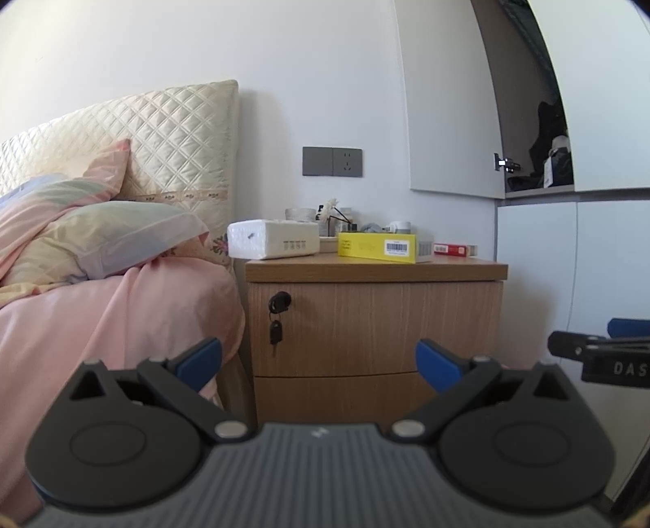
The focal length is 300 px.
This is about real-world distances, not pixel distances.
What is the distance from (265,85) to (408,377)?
2.834ft

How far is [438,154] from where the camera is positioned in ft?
2.761

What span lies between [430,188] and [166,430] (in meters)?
0.915

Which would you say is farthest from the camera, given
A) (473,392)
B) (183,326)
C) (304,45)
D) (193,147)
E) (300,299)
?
(304,45)

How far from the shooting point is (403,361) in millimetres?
434

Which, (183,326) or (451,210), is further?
(451,210)

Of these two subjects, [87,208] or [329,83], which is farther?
[329,83]

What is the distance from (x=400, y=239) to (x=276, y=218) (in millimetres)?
491

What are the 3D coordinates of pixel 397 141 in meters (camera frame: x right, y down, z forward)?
(0.222, -0.372, 0.850)

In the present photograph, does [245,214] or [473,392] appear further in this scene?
[245,214]

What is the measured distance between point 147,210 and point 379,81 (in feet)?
2.557

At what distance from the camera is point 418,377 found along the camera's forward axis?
1.440 feet

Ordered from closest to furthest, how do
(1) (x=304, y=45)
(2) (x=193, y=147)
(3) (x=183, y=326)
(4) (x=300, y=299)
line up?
1. (3) (x=183, y=326)
2. (4) (x=300, y=299)
3. (2) (x=193, y=147)
4. (1) (x=304, y=45)

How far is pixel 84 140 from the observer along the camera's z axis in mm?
632

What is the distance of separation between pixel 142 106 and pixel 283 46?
47.8 centimetres

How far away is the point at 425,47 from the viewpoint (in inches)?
31.14

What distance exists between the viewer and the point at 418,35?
78.3cm

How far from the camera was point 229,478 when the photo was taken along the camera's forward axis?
0.140 ft

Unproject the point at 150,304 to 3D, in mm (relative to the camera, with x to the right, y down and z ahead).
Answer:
(-205, 47, 309)

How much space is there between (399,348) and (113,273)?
440 mm

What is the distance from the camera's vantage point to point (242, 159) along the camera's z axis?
814 millimetres

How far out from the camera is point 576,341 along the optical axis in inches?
5.68

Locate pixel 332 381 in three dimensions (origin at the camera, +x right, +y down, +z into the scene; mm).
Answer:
(12, 175, 429)
